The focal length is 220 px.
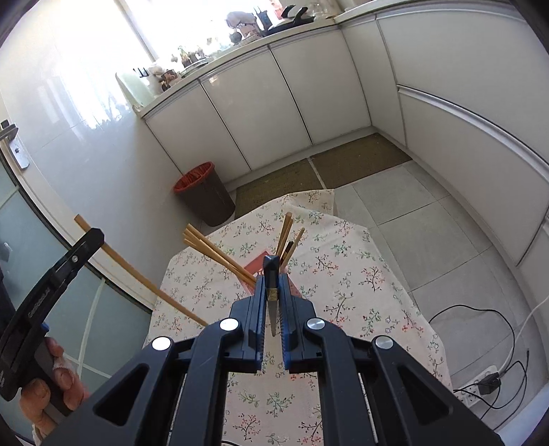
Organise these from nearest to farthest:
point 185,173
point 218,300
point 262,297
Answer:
1. point 262,297
2. point 218,300
3. point 185,173

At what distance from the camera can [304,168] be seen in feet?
4.009

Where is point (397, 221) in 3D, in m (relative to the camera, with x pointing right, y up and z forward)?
(0.458, 0.008, 0.722)

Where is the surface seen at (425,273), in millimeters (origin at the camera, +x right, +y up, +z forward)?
(464, -153, 543)

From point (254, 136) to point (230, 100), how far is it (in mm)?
248

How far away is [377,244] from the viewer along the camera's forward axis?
0.697m

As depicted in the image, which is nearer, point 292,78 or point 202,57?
point 292,78

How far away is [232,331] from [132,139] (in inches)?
45.32

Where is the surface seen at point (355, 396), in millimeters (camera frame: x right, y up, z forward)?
(22, -47, 42)

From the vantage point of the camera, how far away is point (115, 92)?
0.765 meters

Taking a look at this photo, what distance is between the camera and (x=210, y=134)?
3.648 feet

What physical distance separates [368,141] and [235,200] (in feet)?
2.884

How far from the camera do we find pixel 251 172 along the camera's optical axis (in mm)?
1306

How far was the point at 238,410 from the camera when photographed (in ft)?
0.907

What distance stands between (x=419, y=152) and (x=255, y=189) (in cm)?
91.3

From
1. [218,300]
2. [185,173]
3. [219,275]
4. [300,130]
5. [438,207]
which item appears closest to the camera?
[218,300]

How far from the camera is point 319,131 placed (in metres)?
1.164

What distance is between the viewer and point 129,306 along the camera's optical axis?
50.1cm

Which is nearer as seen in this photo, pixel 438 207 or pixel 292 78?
pixel 438 207

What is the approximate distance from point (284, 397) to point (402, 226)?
676 millimetres

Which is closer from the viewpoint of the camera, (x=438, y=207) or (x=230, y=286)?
(x=230, y=286)

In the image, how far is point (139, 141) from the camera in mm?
918

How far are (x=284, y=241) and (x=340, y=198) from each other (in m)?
0.711
